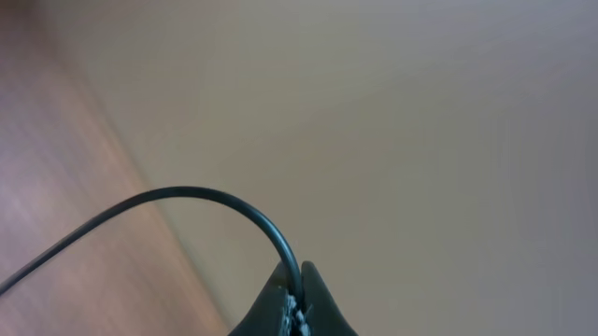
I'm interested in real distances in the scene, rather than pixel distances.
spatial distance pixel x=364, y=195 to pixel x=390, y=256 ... 11 cm
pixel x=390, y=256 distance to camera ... 47 cm
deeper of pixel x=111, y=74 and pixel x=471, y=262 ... pixel x=111, y=74
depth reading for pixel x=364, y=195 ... 45 cm
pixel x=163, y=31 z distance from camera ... 48 cm
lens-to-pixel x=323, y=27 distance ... 41 cm
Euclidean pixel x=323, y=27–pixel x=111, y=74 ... 38 cm
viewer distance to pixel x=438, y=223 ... 43 cm
